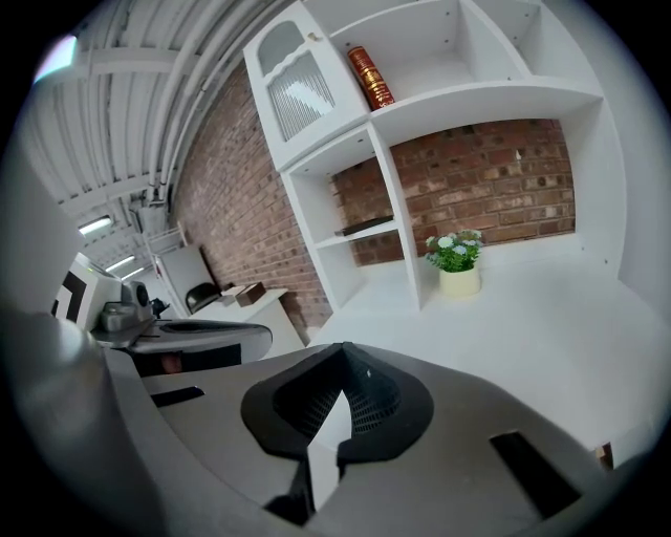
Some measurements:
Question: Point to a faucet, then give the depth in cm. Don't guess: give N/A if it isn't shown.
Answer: N/A

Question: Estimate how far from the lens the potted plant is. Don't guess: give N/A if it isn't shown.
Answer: 38.1 cm

